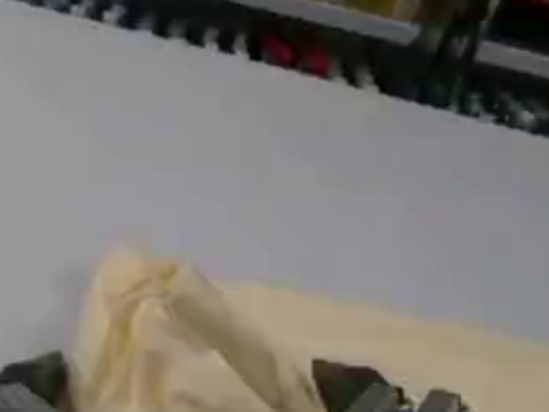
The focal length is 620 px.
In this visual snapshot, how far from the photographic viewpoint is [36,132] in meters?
0.36

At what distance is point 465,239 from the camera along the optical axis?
16.49 inches

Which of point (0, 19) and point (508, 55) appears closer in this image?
point (0, 19)

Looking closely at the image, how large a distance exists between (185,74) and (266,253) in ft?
0.79

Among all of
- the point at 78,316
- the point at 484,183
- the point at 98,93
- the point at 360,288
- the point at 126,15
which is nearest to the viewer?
the point at 78,316

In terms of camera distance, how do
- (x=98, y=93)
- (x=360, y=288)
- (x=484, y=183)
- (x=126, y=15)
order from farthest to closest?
1. (x=126, y=15)
2. (x=484, y=183)
3. (x=98, y=93)
4. (x=360, y=288)

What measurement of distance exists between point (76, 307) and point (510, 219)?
32.5cm

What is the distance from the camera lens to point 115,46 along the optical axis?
21.15 inches

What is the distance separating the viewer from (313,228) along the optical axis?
0.37 metres

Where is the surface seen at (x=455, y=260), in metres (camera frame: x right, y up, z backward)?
(0.103, -0.032, -0.391)

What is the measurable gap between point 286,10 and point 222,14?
0.26 m

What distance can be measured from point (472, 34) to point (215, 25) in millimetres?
565

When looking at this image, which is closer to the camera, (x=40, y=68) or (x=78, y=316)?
(x=78, y=316)

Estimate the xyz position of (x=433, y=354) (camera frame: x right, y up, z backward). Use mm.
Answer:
(67, -65, -287)

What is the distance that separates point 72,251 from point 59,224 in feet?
0.07

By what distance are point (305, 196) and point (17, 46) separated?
0.867 feet

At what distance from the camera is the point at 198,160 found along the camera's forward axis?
399 millimetres

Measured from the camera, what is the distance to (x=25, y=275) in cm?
25.5

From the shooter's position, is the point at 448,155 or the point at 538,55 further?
the point at 538,55

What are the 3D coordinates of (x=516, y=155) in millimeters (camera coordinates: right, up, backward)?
(200, 43, -577)

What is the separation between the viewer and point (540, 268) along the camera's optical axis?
1.356 feet

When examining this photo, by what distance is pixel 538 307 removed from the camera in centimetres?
37.3

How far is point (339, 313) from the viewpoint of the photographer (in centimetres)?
29.1
